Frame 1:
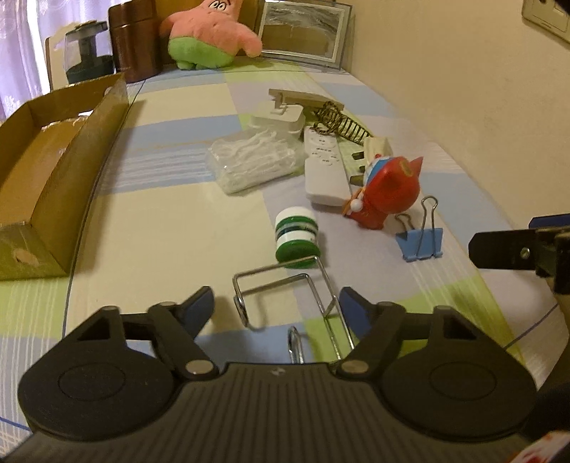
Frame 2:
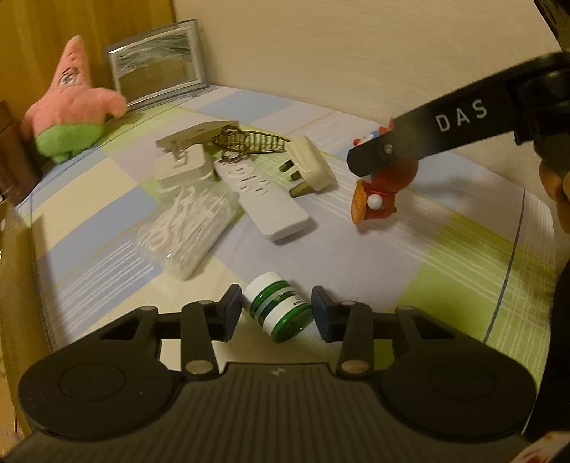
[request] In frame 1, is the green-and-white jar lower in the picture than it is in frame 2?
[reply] No.
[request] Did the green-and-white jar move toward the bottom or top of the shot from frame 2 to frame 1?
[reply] Top.
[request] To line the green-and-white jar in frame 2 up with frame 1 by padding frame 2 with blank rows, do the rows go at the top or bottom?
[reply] Bottom.
